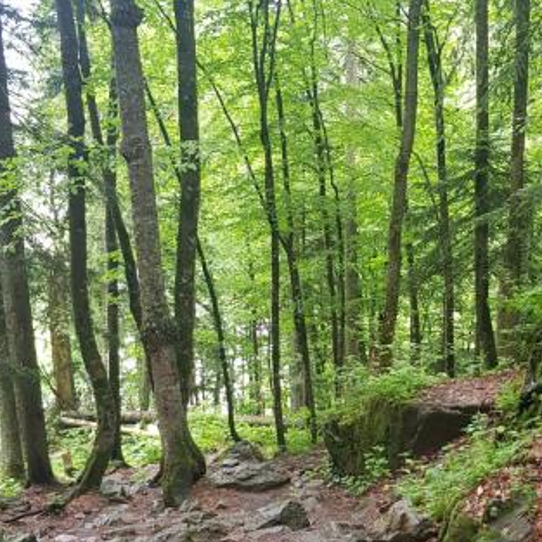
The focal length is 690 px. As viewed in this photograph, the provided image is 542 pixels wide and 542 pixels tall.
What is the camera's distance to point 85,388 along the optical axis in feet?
109

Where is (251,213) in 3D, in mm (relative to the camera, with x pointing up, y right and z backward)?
(1266, -400, -16209)

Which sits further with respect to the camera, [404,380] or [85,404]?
[85,404]

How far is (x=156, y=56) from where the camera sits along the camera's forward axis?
17.8 meters

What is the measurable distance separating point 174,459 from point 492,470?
583 cm

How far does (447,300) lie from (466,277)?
1.68 meters

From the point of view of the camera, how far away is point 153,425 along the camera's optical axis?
23996mm

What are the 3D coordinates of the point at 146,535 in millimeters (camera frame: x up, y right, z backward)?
(-3667, -1720, -9375)

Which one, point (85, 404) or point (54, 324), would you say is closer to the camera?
point (54, 324)

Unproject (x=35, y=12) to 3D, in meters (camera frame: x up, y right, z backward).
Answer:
(5.51, -5.04, -16.35)

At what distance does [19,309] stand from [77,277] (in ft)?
4.66

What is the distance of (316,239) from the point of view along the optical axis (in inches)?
796

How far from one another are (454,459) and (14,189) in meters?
8.71

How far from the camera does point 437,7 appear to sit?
16725 millimetres

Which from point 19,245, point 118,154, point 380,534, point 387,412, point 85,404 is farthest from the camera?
point 85,404

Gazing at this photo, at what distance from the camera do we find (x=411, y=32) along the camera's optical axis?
1216cm

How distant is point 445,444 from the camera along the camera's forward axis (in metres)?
9.29

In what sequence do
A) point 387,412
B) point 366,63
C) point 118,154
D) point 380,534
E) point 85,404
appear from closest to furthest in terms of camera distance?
point 380,534 < point 387,412 < point 118,154 < point 366,63 < point 85,404

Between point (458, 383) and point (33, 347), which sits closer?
point (458, 383)

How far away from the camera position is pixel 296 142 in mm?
17108

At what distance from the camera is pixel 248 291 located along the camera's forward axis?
2417 centimetres

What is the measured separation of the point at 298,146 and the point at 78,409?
14616mm

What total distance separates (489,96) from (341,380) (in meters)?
5.63
